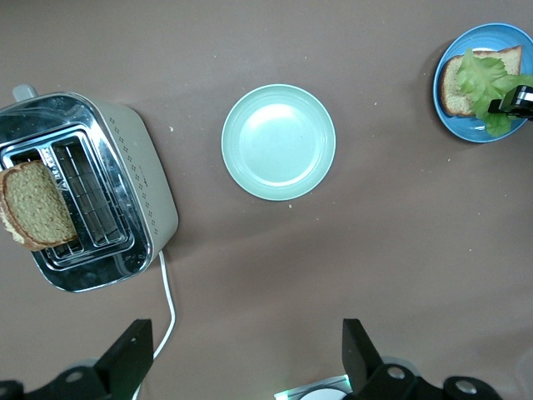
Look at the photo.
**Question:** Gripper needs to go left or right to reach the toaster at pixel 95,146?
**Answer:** left

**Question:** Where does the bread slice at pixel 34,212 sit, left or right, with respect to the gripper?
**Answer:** left

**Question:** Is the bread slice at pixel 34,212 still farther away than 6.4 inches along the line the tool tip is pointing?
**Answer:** yes

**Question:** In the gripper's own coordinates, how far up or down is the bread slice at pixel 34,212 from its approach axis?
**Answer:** 0.033 metres up

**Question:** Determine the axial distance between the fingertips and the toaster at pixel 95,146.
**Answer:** 0.237 metres

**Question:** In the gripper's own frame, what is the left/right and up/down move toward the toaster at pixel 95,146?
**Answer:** 0.202 metres left; 0.112 metres up

